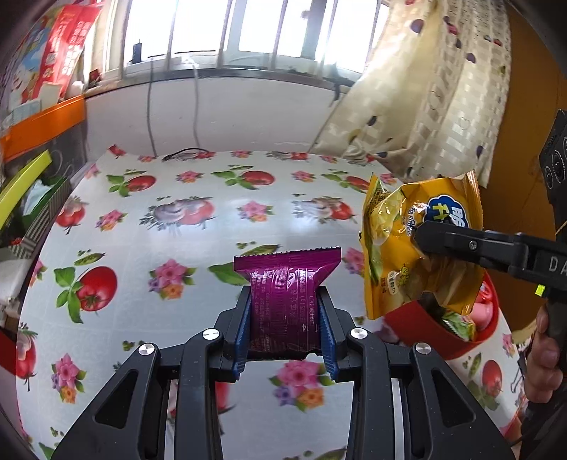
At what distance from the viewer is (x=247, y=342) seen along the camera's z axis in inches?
3.45

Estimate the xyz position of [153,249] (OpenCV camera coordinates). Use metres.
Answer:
(-0.165, 0.016, 0.247)

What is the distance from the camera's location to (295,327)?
9.6 centimetres

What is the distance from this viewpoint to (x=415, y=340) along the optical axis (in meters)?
0.181

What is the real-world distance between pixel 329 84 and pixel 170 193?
0.520 meters

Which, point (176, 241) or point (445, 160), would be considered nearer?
point (176, 241)

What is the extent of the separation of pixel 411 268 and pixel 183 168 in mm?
456

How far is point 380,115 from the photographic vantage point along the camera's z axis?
574mm

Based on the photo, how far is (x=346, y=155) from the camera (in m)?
0.623

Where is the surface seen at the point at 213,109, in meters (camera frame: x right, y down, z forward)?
(-0.181, -0.339, 0.485)

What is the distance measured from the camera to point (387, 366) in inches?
2.20

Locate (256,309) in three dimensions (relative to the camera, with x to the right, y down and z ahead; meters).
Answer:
(-0.012, 0.035, 0.101)

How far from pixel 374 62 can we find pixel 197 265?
654mm

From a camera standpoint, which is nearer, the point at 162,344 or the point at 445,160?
the point at 162,344

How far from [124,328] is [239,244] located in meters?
0.177

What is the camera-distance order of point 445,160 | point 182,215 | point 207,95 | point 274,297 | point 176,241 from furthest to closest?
point 445,160, point 207,95, point 182,215, point 176,241, point 274,297

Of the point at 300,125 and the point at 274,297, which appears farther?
the point at 300,125

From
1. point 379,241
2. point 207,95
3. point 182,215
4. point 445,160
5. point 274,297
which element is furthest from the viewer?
point 445,160

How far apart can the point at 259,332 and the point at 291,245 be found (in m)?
0.203

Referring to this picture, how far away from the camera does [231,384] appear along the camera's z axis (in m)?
0.154

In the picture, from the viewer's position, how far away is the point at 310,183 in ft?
1.466

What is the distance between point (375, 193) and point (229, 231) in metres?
0.208

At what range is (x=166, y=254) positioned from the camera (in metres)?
0.246
